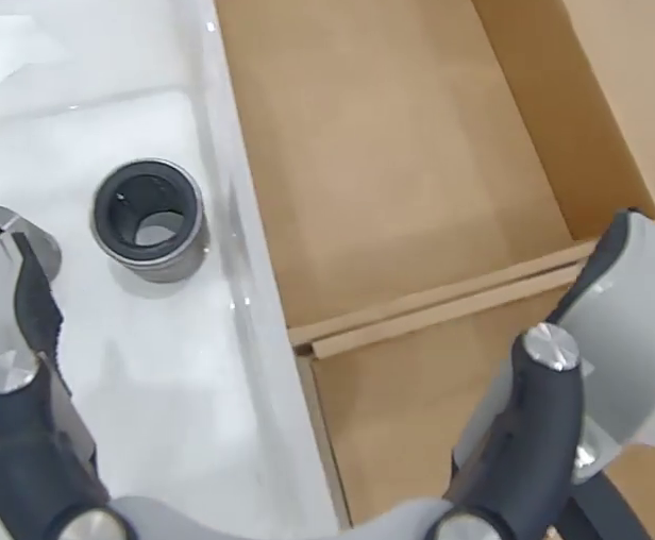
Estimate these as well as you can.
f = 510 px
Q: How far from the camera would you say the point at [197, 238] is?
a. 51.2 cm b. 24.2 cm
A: b. 24.2 cm
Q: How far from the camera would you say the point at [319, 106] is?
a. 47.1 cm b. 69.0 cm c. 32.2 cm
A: c. 32.2 cm
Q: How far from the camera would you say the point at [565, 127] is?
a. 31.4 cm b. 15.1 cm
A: a. 31.4 cm
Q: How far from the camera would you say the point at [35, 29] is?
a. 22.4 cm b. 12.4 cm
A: a. 22.4 cm
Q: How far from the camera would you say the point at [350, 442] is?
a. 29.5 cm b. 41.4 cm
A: a. 29.5 cm
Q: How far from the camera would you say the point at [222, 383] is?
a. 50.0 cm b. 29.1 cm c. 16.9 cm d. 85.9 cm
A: b. 29.1 cm
